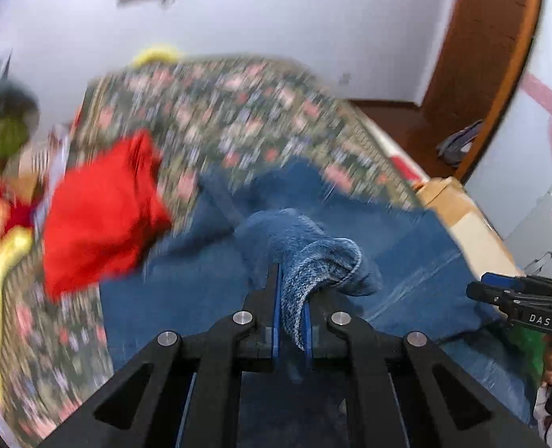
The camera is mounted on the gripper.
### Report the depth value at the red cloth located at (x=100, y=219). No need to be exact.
The red cloth located at (x=100, y=219) sits about 11 inches away.

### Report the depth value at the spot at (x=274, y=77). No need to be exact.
The spot at (x=274, y=77) sits about 21 inches away.

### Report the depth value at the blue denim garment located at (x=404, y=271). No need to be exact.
The blue denim garment located at (x=404, y=271) sits about 10 inches away.

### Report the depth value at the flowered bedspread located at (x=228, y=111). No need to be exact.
The flowered bedspread located at (x=228, y=111) sits about 19 inches away.

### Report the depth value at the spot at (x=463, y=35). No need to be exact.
The spot at (x=463, y=35) sits about 40 inches away.

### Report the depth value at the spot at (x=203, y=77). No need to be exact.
The spot at (x=203, y=77) sits about 22 inches away.

